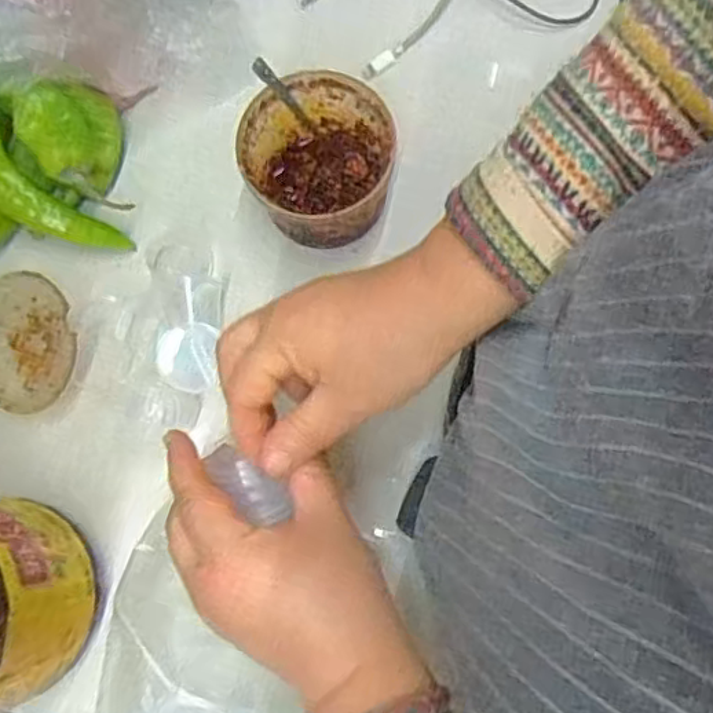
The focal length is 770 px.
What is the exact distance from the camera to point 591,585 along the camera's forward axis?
19.6 centimetres

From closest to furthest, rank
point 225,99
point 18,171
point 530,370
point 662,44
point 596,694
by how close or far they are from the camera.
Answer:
point 596,694, point 662,44, point 530,370, point 18,171, point 225,99

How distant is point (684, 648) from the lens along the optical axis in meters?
0.169

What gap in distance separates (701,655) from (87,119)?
0.439m

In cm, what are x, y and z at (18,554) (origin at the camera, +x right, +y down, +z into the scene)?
(-15.8, 9.2, 36.4)

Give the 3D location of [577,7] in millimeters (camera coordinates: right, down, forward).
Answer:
(150, -237, 517)

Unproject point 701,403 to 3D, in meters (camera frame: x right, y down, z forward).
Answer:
(0.089, 0.012, 0.197)

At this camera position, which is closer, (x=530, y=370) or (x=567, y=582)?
(x=567, y=582)

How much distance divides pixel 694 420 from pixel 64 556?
33.0cm

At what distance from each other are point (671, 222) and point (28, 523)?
33.8 centimetres

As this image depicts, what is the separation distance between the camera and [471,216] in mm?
301

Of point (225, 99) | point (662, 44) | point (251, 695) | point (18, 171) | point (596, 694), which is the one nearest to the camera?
point (596, 694)

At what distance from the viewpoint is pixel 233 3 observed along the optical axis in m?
0.514

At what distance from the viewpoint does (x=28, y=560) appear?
14.45 inches

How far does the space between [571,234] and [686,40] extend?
7.5cm

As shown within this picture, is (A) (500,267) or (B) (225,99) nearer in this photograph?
(A) (500,267)

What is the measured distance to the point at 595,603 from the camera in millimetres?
193

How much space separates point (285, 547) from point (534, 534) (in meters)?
0.132

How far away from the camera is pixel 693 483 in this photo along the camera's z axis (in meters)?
0.181

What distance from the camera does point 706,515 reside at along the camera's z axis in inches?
6.80

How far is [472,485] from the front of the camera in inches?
11.20

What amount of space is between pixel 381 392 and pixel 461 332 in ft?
0.140

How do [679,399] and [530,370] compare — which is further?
[530,370]
